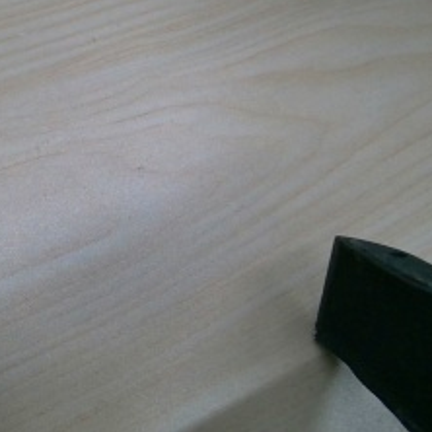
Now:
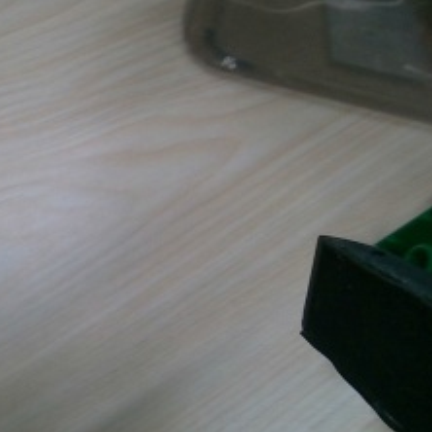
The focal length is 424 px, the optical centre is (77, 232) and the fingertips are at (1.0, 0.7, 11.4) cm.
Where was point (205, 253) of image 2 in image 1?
out of view
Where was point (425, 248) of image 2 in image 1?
out of view
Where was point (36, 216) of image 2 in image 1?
[195, 147]
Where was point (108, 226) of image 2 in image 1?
[293, 162]
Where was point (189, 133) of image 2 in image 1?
[390, 47]
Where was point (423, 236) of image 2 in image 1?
out of view
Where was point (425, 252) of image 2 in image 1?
out of view
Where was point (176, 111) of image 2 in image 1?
[367, 20]
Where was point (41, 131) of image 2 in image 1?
[191, 43]
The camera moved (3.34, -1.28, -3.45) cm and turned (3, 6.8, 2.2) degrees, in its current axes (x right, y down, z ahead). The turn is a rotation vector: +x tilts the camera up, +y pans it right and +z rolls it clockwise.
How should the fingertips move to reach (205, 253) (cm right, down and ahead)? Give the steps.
Same point in image 1: out of view, so can't triangulate
Depth ≈ 15.6 cm
Right of the camera = (x - centre x) × depth / focal length = (205 - 77) × 15.6 / 424 = 4.7 cm
Down from the camera = (y - centre y) × depth / focal length = (253 - 232) × 15.6 / 424 = 0.8 cm
Offset = (right, down, depth) - fingertips = (4.7, 0.8, 15.6) - (1.0, 0.7, 11.4) = (3.7, 0.1, 4.2) cm
Between the fingers? no
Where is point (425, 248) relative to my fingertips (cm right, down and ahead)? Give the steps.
Same point in image 1: out of view, so can't triangulate
Depth ≈ 13.7 cm
Right of the camera ≈ 11.4 cm
Down from the camera ≈ 0.5 cm
Offset = (right, down, depth) - fingertips = (11.4, 0.5, 13.7) - (1.0, 0.7, 11.4) = (10.4, -0.2, 2.3) cm
Between the fingers? no
